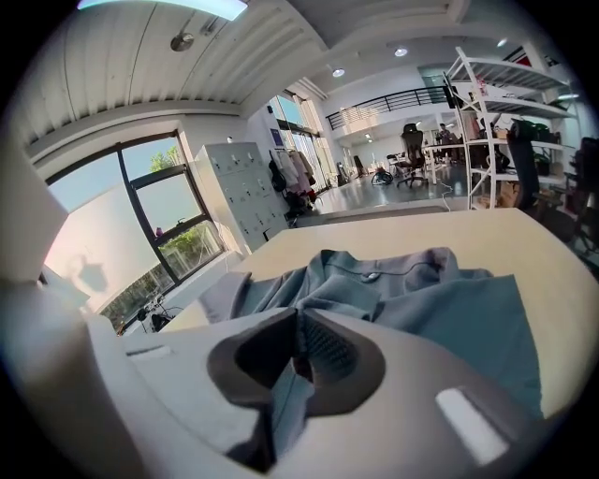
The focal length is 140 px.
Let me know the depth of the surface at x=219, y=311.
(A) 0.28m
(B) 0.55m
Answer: A
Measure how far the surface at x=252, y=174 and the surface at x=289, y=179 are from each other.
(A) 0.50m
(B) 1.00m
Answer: B
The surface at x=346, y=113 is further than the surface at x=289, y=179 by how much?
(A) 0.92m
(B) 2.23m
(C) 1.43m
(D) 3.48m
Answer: B
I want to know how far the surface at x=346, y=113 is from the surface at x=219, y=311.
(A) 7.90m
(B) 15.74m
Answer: A
